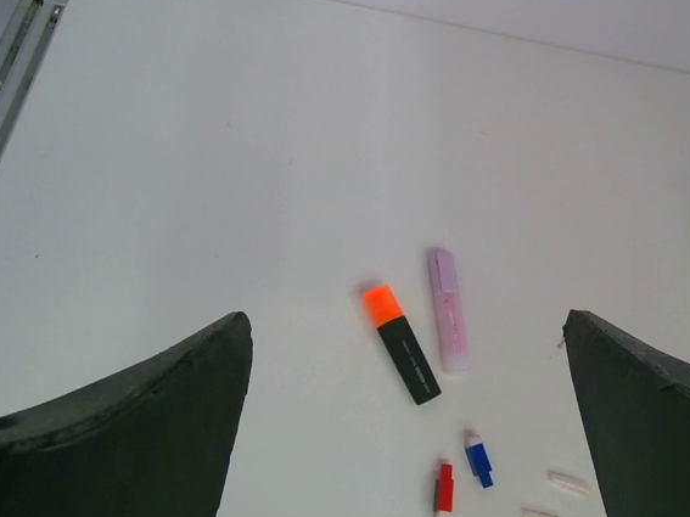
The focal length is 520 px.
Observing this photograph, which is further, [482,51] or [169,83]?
[482,51]

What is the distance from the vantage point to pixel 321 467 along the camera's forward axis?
0.402 meters

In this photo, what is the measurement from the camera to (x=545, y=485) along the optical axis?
0.414m

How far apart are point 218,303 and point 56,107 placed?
0.810 feet

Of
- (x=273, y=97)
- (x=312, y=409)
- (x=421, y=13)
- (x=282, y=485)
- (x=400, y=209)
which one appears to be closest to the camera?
(x=282, y=485)

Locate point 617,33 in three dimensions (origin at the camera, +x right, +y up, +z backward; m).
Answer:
(0.367, 0.304, -0.658)

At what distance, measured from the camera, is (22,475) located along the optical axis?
67 mm

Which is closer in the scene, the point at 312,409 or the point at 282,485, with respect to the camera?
the point at 282,485

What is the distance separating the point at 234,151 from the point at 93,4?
23.4 centimetres

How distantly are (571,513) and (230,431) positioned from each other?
0.384 meters

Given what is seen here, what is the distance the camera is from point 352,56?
23.98 inches

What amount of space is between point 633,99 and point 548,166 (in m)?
0.204

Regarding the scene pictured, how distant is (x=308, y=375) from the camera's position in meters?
0.433

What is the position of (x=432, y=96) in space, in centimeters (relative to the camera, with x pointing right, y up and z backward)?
(10.3, 18.8, -59.9)

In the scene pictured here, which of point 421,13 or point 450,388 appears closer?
point 450,388

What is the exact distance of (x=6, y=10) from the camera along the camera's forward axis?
0.594 m

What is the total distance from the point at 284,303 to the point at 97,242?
6.31 inches

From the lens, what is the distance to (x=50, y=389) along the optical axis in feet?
1.329

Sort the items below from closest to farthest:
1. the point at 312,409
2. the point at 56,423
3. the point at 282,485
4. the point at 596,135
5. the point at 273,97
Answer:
the point at 56,423 → the point at 282,485 → the point at 312,409 → the point at 273,97 → the point at 596,135

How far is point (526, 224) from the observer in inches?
21.05

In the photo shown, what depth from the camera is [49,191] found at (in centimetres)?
47.8

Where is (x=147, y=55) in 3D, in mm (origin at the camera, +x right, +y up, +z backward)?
(-198, 208, -564)

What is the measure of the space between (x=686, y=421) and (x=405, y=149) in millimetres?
502
